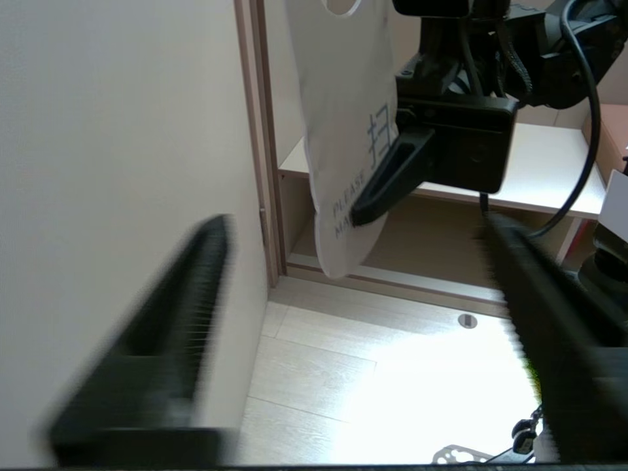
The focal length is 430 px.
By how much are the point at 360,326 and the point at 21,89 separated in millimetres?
1024

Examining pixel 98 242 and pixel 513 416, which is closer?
pixel 98 242

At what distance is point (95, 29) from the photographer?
42.5 centimetres

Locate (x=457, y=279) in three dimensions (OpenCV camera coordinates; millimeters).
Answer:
(442, 136, 1302)

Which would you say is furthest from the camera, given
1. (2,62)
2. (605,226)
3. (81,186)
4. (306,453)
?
(306,453)

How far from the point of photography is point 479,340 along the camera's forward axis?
1.180 m

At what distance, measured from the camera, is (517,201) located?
103.9 centimetres

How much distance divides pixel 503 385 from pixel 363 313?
0.414 meters

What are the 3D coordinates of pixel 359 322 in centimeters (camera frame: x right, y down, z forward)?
(13.1, 25.3, 122.6)

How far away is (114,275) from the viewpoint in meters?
0.455

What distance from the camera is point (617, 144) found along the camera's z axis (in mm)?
1051

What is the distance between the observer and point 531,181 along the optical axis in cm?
109.9

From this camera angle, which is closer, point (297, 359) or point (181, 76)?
point (181, 76)

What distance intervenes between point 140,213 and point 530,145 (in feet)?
3.737

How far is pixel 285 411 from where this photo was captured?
1.031 m

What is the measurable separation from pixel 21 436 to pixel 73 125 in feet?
0.871

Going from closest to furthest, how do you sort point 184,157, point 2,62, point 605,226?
point 2,62
point 605,226
point 184,157

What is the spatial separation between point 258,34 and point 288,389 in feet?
2.760

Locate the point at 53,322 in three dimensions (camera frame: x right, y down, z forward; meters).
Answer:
(-0.222, 0.075, 0.363)

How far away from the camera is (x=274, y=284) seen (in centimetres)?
131.7

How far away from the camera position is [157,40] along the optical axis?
0.554 m

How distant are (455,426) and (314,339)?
41.8 centimetres

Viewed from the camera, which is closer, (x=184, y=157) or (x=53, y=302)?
(x=53, y=302)
